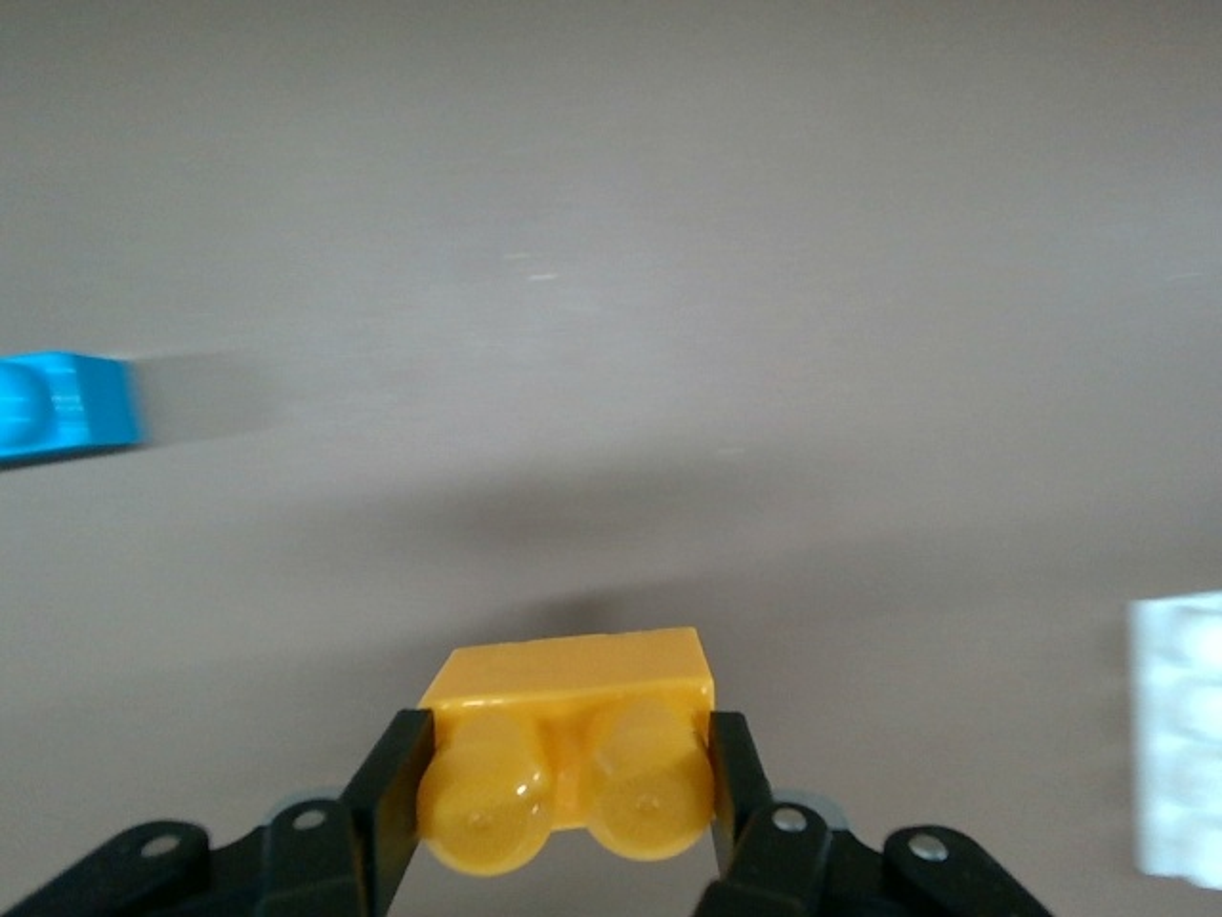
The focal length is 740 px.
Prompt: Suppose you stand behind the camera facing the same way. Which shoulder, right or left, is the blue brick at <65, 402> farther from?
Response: Right

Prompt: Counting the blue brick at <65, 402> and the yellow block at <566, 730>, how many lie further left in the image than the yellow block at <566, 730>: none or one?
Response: One

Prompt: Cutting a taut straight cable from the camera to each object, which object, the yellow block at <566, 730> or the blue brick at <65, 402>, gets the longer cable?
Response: The blue brick

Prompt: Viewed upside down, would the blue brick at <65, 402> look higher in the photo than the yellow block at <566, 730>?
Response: No

